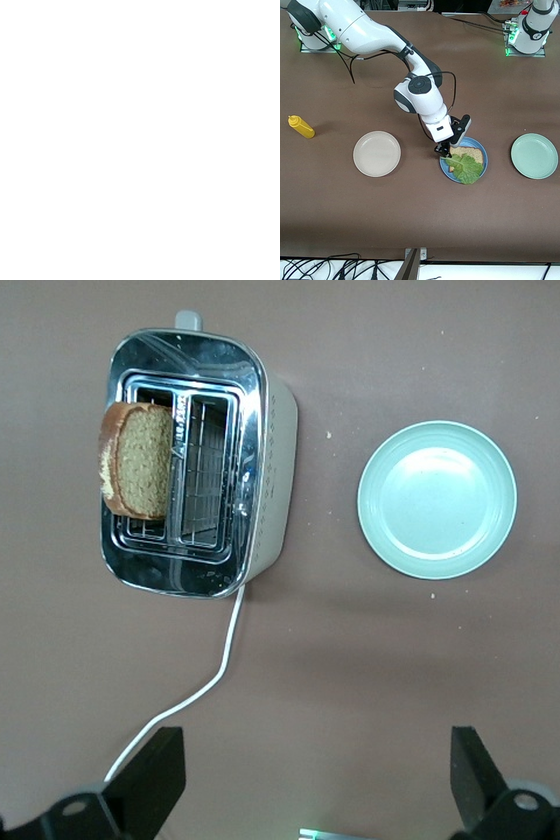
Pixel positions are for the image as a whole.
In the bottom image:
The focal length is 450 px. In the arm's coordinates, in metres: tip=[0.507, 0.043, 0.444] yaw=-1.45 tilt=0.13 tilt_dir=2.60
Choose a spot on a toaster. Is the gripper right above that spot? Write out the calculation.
Toaster: pixel (193, 455)
Going straight down, the gripper lands at: (368, 546)
Offset right in the picture ≈ -0.160 m
Offset up in the picture ≈ 0.115 m
Picture right, in the arm's axes = (cos(yaw), sin(yaw)) = (cos(-1.45), sin(-1.45)) = (0.121, -0.993)
Picture up, in the arm's axes = (-sin(yaw), cos(yaw)) = (0.993, 0.121)
Move = offset right × picture right + offset up × picture up = -0.160 × (0.121, -0.993) + 0.115 × (0.993, 0.121) = (0.095, 0.173) m
New position = tip + move = (0.507, 0.043) + (0.095, 0.173) = (0.602, 0.216) m
Length of the move = √(0.095² + 0.173²) = 0.197 m
Lined up (within 0.02 m)? 0.197 ≥ 0.02, so no
